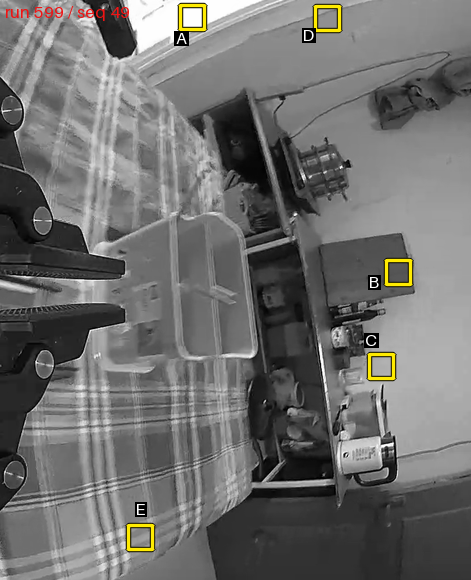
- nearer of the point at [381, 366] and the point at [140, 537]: the point at [140, 537]
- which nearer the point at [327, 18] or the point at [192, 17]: the point at [327, 18]
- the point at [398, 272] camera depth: 1.62 m
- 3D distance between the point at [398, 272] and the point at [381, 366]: 0.47 m
